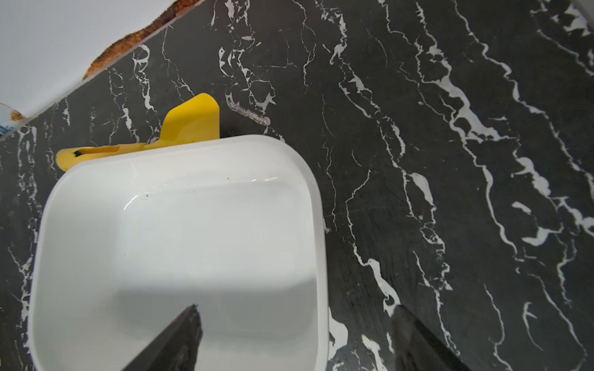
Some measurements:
Q1. Distance of the white tub at x=176, y=163 from the lens? No need to be exact.
A1. 200 millimeters

Q2. depth of the point at x=252, y=220
No need to be exact.
A2. 216 millimeters

Q3. Could you estimate how far the point at x=468, y=352 is from the camera? No need to be exact.
A3. 159 millimeters

Q4. Give me the depth of the point at x=49, y=97. No need to be exact.
A4. 345 millimeters

Q5. Report the depth value at the point at x=49, y=170. No need to be exact.
A5. 304 millimeters

Q6. So how far away from us is the point at x=148, y=70 in this picture? No need to be exact.
A6. 282 millimeters

